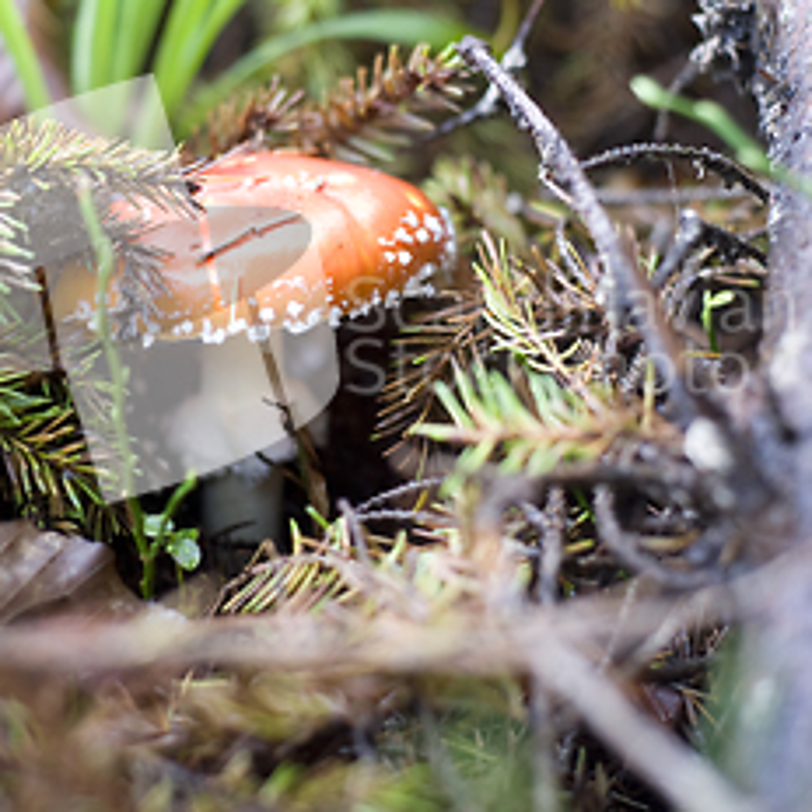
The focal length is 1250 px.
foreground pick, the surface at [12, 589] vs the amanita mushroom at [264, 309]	the surface at [12, 589]
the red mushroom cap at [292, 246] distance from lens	10.7 inches
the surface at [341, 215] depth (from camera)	11.0 inches
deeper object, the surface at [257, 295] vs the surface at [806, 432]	the surface at [257, 295]
